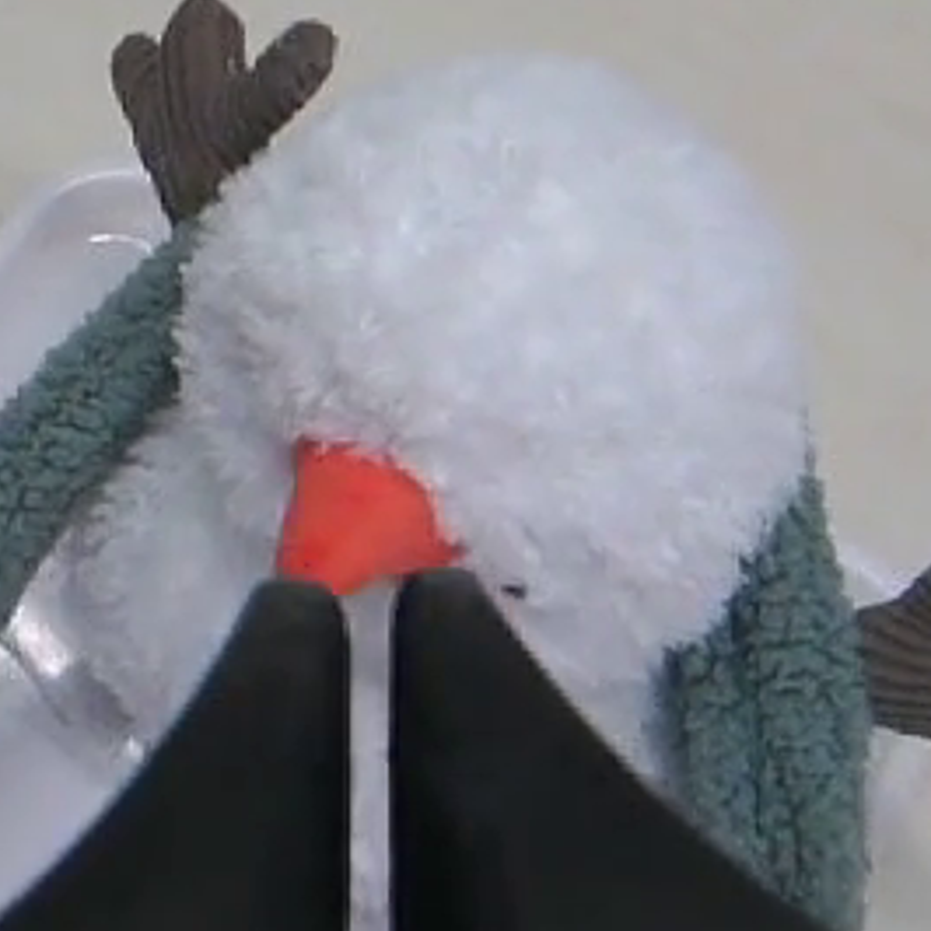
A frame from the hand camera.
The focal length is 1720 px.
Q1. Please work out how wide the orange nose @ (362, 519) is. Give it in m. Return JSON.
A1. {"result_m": 0.024}

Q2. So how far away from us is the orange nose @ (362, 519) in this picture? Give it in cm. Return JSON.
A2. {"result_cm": 25.8}

